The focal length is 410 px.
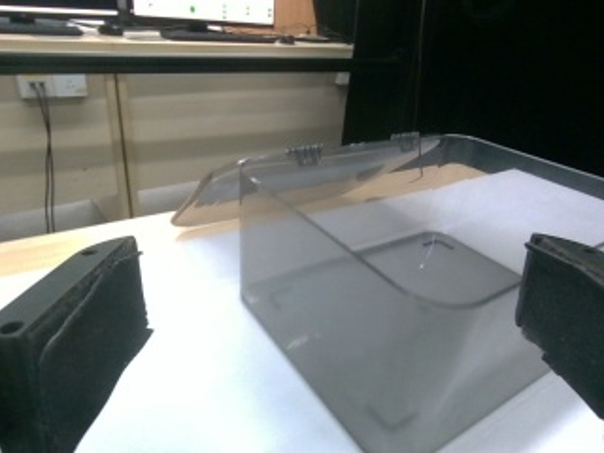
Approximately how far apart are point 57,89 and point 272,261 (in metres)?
1.194

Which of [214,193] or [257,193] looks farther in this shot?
[214,193]

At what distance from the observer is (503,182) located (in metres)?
0.345

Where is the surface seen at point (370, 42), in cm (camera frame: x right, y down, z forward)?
(22.1, -59.2, 131.8)

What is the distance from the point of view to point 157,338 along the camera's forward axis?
0.244 meters

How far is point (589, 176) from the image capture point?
28.8cm

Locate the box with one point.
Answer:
(416, 284)

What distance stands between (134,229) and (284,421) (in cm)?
26.8

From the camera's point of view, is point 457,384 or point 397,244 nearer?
point 457,384

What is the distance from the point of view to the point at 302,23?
1878mm

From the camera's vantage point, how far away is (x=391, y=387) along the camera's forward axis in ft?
0.557

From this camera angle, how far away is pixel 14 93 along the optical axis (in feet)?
3.539

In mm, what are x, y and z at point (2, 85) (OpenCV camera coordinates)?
(-801, -377, 1057)

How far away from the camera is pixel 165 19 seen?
1522mm

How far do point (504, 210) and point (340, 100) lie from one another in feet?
4.935

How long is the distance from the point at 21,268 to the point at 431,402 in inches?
12.92

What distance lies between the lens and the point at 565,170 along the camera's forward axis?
30.2 centimetres

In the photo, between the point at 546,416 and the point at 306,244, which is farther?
the point at 546,416

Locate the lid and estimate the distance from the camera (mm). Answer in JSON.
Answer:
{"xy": [295, 174], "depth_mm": 289}
